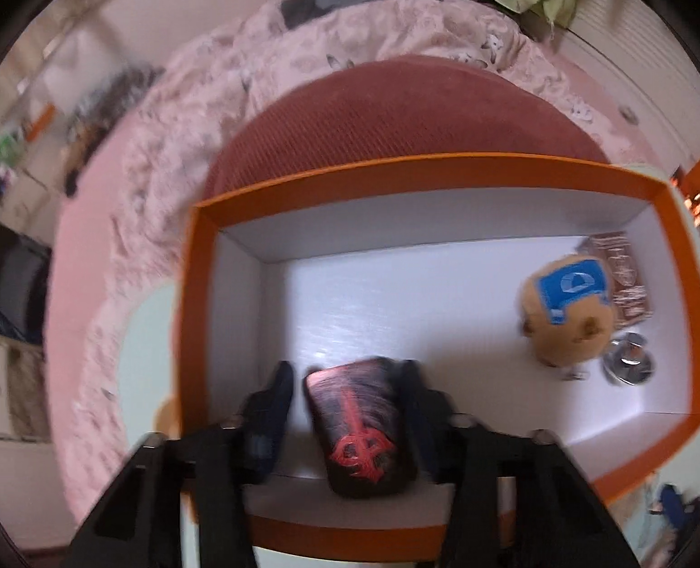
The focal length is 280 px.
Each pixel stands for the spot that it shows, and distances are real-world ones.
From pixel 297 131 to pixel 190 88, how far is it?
617mm

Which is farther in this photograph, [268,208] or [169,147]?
[169,147]

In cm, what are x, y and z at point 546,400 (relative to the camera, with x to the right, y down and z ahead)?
(10.1, 5.8, 10.8)

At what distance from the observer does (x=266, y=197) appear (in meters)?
0.10

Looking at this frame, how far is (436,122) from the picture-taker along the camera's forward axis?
14.5 centimetres

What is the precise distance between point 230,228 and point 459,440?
124 millimetres

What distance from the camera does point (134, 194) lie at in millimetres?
396

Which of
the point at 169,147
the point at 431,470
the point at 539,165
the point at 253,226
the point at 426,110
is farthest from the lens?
the point at 169,147

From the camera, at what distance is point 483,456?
5.8 centimetres

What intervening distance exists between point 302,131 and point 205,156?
29.2cm

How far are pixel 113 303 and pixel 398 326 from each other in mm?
453

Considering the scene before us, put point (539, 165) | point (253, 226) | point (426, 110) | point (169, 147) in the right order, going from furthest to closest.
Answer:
point (169, 147) > point (426, 110) > point (253, 226) > point (539, 165)

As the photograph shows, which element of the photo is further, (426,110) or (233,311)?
(426,110)

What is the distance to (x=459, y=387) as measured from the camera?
12.0 cm

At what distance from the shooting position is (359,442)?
9.4 centimetres

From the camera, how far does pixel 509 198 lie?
10.7 cm

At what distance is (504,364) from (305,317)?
0.10 meters

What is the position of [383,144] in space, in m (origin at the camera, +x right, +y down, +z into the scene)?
(0.019, -0.080, 0.145)

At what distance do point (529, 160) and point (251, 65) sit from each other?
1.685 ft

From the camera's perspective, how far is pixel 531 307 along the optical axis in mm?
106

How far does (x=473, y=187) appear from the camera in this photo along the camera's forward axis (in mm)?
102

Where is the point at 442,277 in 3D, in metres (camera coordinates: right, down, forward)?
(0.047, -0.004, 0.138)

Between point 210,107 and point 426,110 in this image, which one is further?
point 210,107
